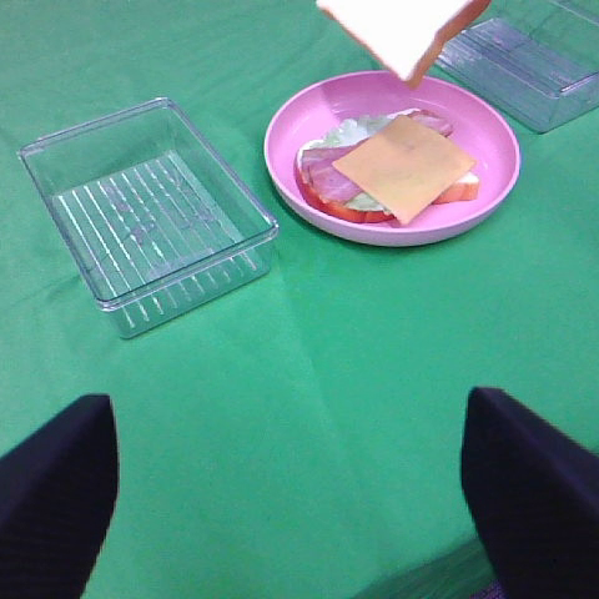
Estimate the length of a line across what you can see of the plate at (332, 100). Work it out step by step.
Real size ~ 20.9 cm
Edge pixels: (265, 158), (519, 158)
Size in pixels = 519 - 265 = 254 px
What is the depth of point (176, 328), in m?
0.437
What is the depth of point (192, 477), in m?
0.367
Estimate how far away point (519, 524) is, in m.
0.097
